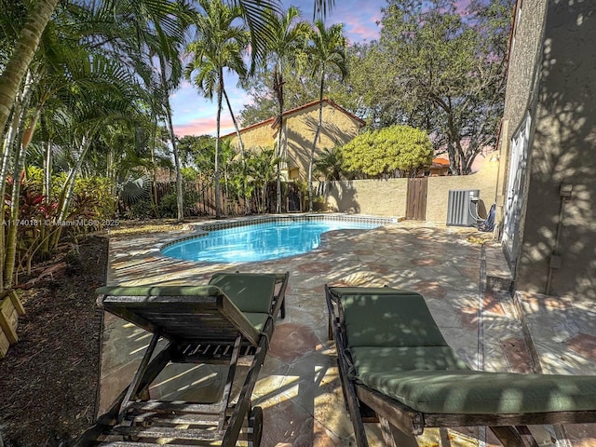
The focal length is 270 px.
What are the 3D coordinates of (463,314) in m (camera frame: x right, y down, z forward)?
(2.28, 1.25, 3.69)

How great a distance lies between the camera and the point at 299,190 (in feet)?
63.1

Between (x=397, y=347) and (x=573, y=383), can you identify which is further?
(x=397, y=347)

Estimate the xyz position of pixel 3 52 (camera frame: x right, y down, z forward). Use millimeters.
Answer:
(-4009, -2324, 3639)

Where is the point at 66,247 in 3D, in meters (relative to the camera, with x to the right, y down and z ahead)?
(-5.75, 0.59, 6.64)

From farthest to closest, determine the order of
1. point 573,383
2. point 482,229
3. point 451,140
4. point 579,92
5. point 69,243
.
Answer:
point 451,140
point 482,229
point 69,243
point 579,92
point 573,383

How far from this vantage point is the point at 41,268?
5.12 meters

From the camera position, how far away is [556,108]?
3676mm

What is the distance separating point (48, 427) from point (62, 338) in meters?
1.46

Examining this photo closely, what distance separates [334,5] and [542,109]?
336 cm

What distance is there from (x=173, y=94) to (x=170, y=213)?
6588 mm

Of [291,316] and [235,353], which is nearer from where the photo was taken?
[235,353]

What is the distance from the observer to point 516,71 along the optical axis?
723 centimetres

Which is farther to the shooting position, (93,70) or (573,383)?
(93,70)

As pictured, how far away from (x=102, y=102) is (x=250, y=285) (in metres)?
4.99

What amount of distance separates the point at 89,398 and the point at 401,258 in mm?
6215

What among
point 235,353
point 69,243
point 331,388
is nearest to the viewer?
point 235,353

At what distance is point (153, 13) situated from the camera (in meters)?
3.46

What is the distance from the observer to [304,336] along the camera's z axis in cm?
323

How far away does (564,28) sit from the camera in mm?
3598

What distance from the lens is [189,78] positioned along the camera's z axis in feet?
44.5

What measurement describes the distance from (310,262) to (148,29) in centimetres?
557

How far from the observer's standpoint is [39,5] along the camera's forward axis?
192 cm
